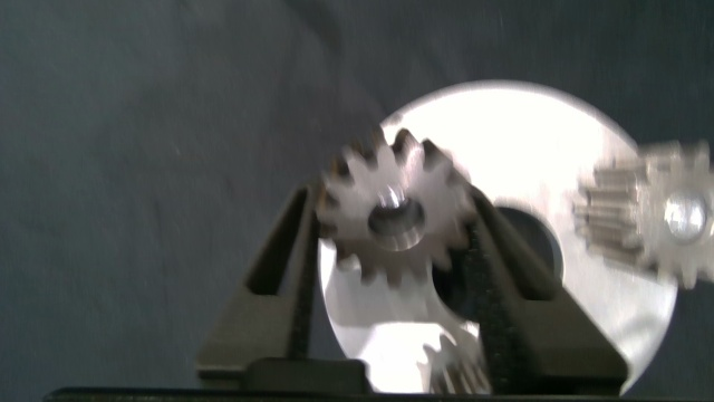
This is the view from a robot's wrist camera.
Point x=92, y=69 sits 15.4cm from the camera.
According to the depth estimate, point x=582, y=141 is 14.5cm from the camera.
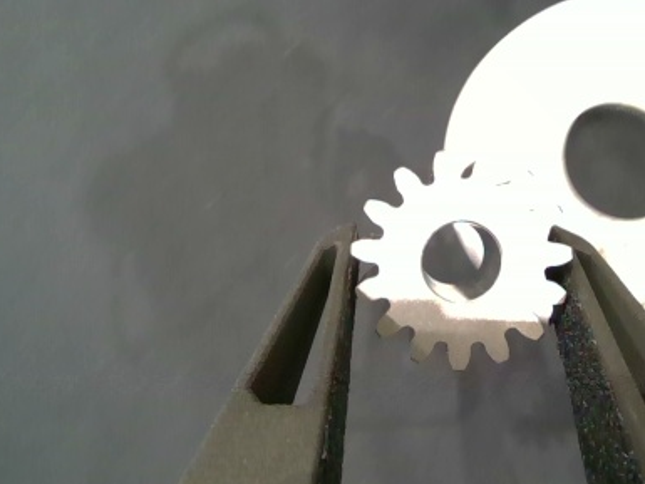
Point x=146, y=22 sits 25.2cm from the camera.
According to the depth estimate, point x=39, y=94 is 25.7cm from the camera.
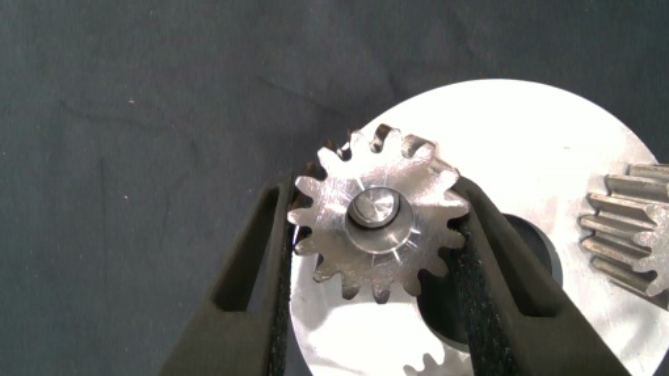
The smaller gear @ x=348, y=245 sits 10.4cm from the camera.
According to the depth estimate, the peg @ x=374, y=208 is 11.3cm from the camera.
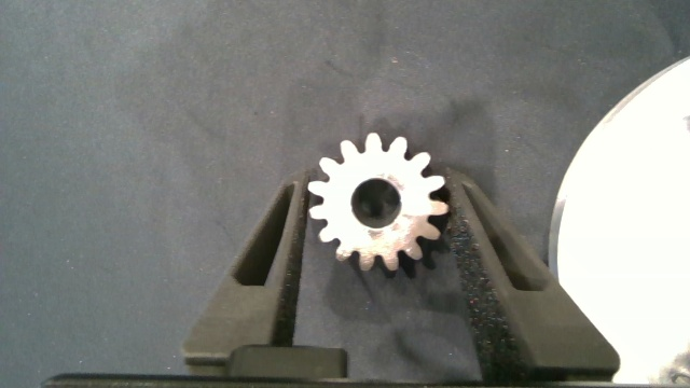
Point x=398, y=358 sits 13.7cm from the camera.
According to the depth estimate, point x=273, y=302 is 7.2cm from the camera.
